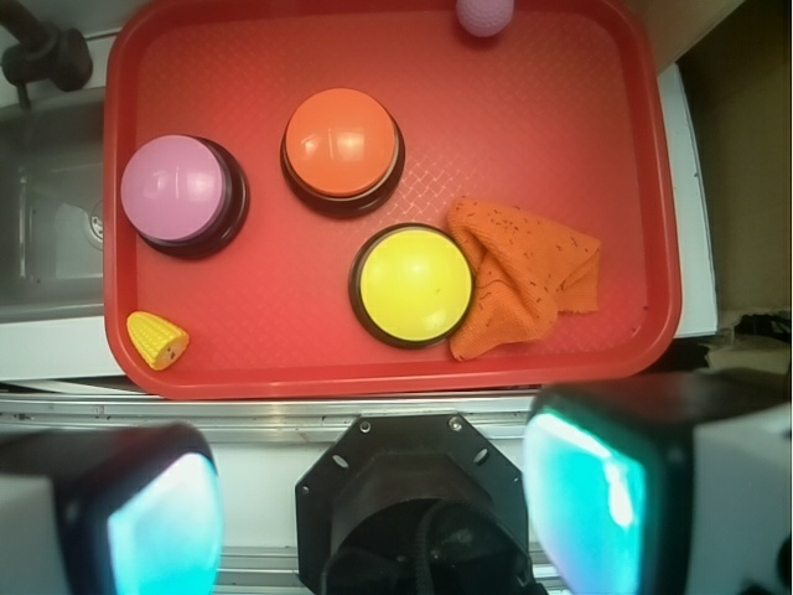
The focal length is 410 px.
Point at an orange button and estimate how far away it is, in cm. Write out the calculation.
Position in the image: (341, 141)
Edge pixels: (283, 143), (398, 143)
Size in pixels = 398 - 283 = 115 px
Physical size ≈ 7.8 cm
Distance = focal length × physical size / size in pixels = 410 × 7.8 / 115 = 27.8 cm
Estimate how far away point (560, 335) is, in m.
0.297
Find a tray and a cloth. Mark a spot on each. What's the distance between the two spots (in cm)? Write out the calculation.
Tray: pixel (373, 373), depth ≈ 28.4 cm
Cloth: pixel (527, 279), depth ≈ 27.3 cm
Offset in the image plane ≈ 12.2 cm
Depth offset = 28.4 - 27.3 = 1.1 cm
Distance = √(offset in the image plane² + depth offset²) = √(12.2² + 1.1²) = 12.2 cm
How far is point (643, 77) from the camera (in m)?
0.295
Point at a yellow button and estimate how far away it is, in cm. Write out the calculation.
Position in the image: (411, 283)
Edge pixels: (392, 344), (431, 227)
Size in pixels = √((431 - 392)² + (344 - 227)²) = 123 px
Physical size ≈ 8.3 cm
Distance = focal length × physical size / size in pixels = 410 × 8.3 / 123 = 27.7 cm
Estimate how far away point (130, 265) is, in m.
0.289
